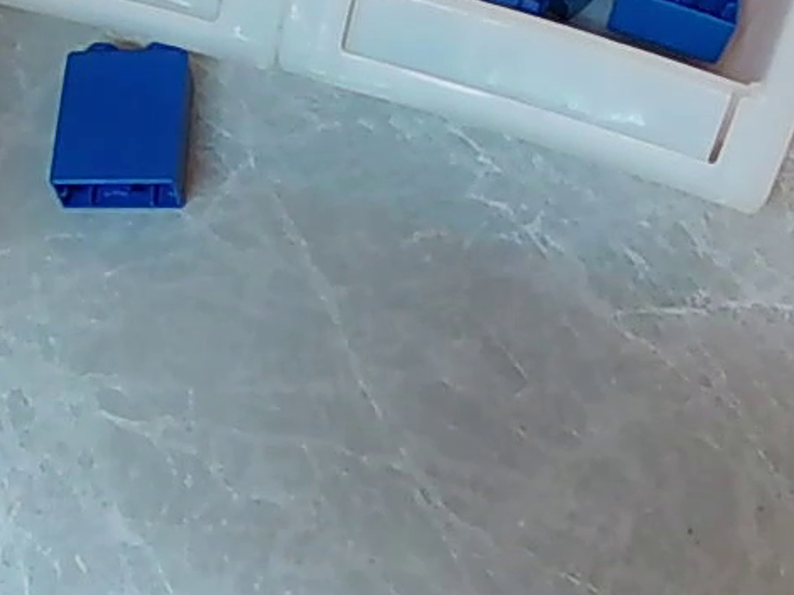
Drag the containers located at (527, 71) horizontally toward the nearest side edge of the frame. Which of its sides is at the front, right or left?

right

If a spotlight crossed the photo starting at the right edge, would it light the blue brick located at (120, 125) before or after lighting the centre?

after

